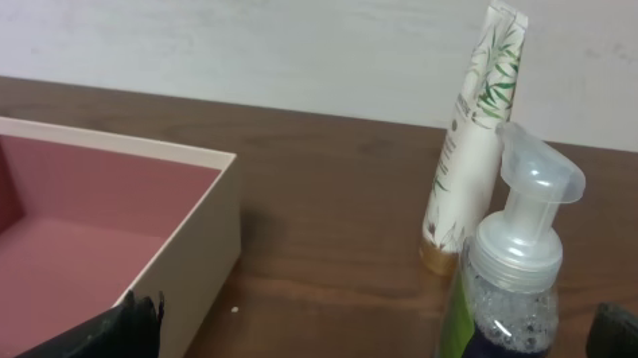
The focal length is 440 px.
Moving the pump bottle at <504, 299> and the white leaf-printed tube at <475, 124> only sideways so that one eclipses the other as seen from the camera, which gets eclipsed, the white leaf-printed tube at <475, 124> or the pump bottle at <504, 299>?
the white leaf-printed tube
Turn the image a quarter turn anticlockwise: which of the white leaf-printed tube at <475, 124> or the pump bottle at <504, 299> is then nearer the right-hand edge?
the pump bottle
